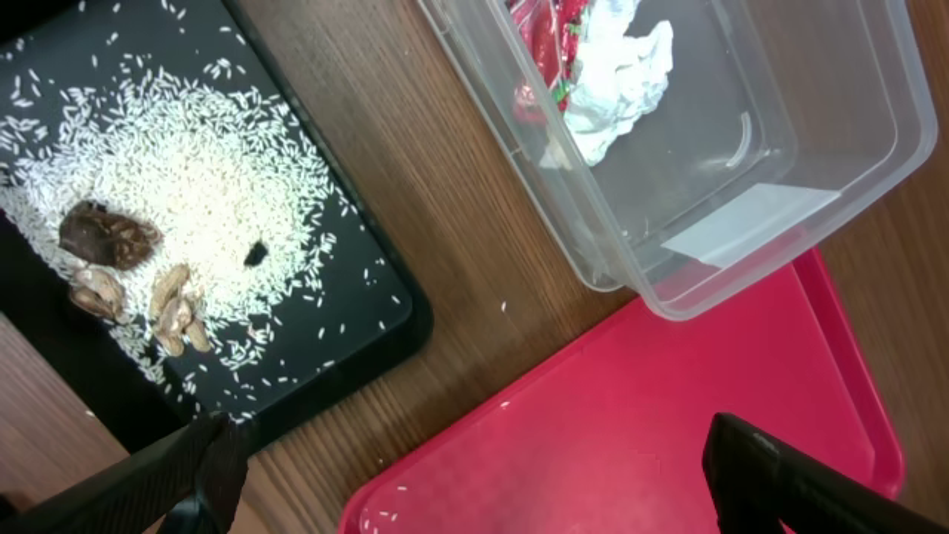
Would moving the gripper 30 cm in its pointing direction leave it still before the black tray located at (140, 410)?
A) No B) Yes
A) No
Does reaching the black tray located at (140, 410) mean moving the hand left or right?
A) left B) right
A) left
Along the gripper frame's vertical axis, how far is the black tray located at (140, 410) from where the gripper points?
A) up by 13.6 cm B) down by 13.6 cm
B) down by 13.6 cm
